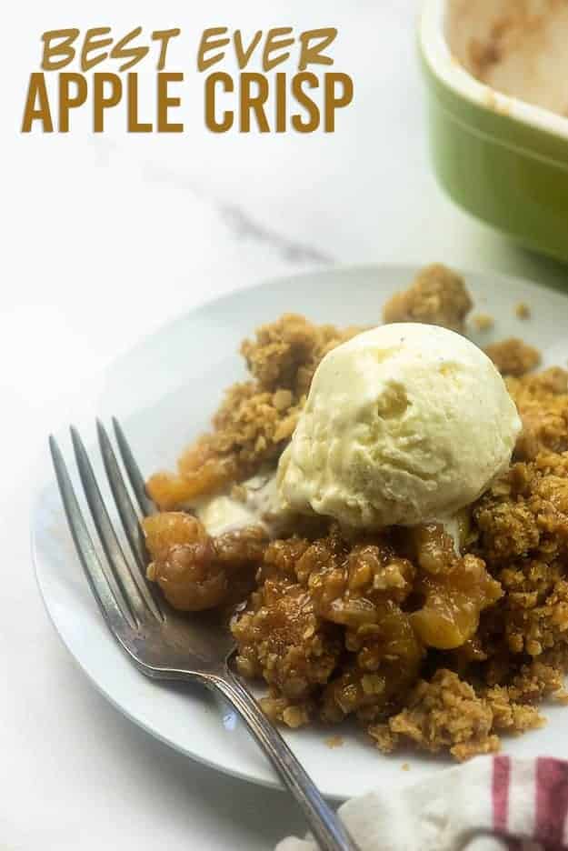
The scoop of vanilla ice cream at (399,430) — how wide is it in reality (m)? 0.054 m
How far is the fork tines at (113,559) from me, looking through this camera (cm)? 34.4 cm
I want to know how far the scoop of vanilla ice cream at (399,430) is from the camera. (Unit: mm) 319 mm
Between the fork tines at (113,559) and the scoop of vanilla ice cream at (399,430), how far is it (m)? 0.075 m
